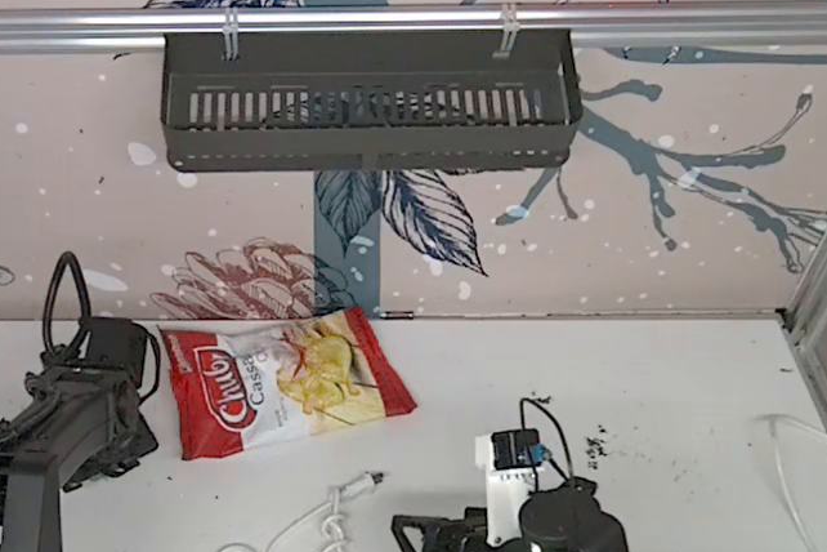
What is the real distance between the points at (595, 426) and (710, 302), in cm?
28.7
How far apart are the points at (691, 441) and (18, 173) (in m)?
0.857
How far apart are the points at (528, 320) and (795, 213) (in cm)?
34.5
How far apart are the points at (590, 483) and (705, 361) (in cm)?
60.4
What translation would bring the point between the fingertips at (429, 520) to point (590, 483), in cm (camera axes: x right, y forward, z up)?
9.6, -16.6, 4.8
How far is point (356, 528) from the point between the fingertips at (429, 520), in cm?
19.9
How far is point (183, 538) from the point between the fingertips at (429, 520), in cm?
31.3
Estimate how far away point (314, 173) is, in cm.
111.7
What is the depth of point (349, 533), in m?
1.025
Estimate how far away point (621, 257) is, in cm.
121.2
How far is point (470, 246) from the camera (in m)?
1.200
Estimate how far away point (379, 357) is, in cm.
118.6
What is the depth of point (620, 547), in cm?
63.9
